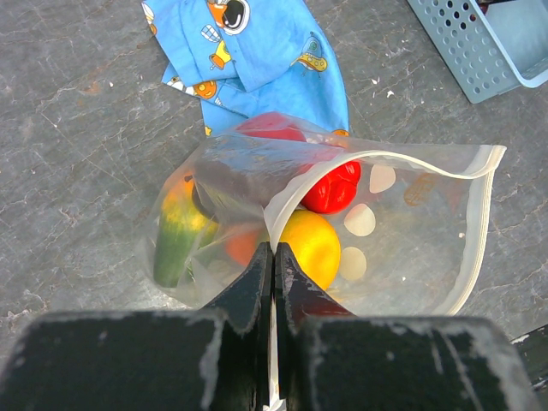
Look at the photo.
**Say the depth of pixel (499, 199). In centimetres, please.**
44.0 cm

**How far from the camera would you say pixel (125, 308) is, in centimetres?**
34.9 cm

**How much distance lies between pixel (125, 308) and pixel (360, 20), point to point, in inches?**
17.4 in

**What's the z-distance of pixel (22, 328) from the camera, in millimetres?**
331 mm

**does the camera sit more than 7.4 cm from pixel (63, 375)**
no

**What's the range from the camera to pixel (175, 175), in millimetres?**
354 mm

